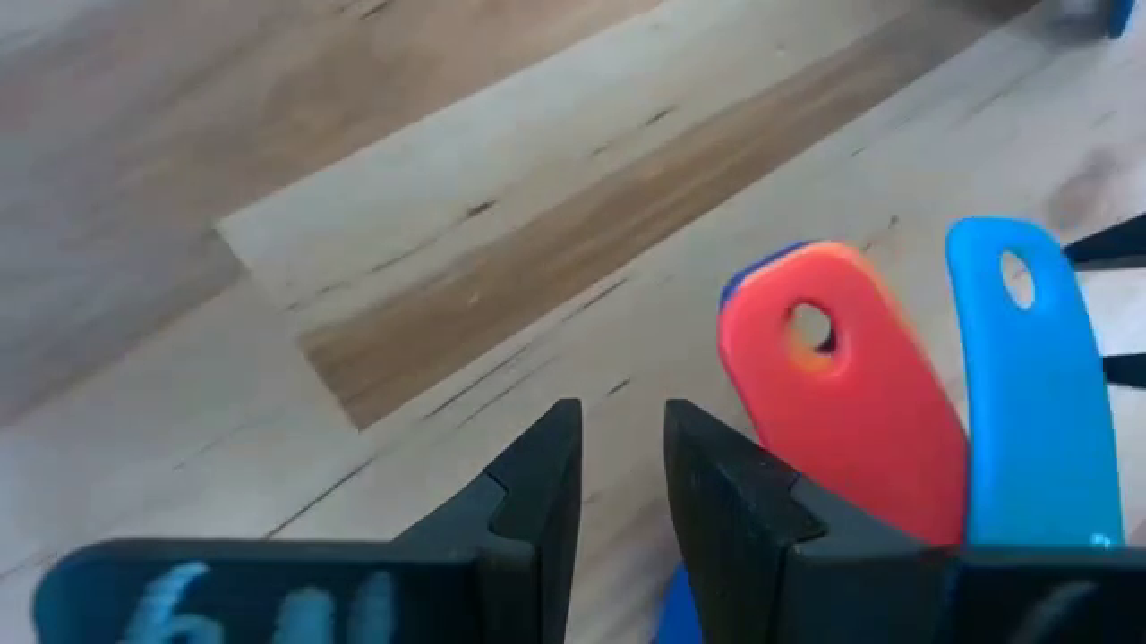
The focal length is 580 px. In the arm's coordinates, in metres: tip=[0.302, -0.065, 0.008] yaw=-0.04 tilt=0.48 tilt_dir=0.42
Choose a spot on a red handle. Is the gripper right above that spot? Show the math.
Red handle: at (851, 403)
Where the gripper would land: (582, 400)
Error right in the picture ≈ 0.020 m
Error up in the picture ≈ 0.011 m
Picture right, in the arm's axes = (cos(yaw), sin(yaw)) = (cos(-0.04), sin(-0.04)) = (0.999, -0.040)
Picture up, in the arm's axes = (-sin(yaw), cos(yaw)) = (0.040, 0.999)
Move = error right × picture right + error up × picture up = 0.020 × (0.999, -0.040) + 0.011 × (0.040, 0.999) = (0.020, 0.010) m
Target = tip + move = (0.302, -0.065) + (0.020, 0.010) = (0.322, -0.055) m
Length of the move = √(0.020² + 0.010²) = 0.022 m
Lined up (within 0.02 m)? 0.022 ≥ 0.02, so no
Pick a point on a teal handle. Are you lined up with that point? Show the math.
Teal handle: at (1025, 383)
Where the gripper would land: (582, 400)
Error right in the picture ≈ 0.051 m
Error up in the picture ≈ 0.012 m
Picture right, in the arm's axes = (cos(yaw), sin(yaw)) = (cos(-0.04), sin(-0.04)) = (0.999, -0.040)
Picture up, in the arm's axes = (-sin(yaw), cos(yaw)) = (0.040, 0.999)
Move = error right × picture right + error up × picture up = 0.051 × (0.999, -0.040) + 0.012 × (0.040, 0.999) = (0.051, 0.010) m
Target = tip + move = (0.302, -0.065) + (0.051, 0.010) = (0.353, -0.055) m
Length of the move = √(0.051² + 0.010²) = 0.052 m
Lined up (within 0.02 m)? 0.052 ≥ 0.02, so no
